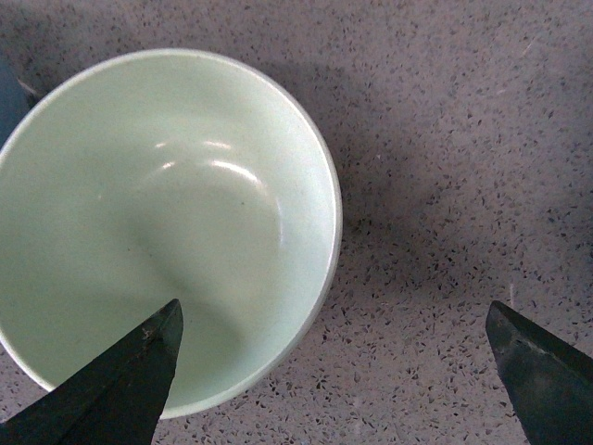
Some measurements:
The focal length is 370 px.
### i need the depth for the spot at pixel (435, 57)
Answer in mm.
~189 millimetres

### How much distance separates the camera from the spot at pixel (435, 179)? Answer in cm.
~17.9 centimetres

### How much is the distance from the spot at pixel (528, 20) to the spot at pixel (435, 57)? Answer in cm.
~5.1 centimetres

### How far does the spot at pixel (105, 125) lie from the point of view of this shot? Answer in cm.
~15.3 centimetres

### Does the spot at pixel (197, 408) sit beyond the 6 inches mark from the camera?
no

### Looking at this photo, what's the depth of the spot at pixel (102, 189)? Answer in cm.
~16.8 centimetres

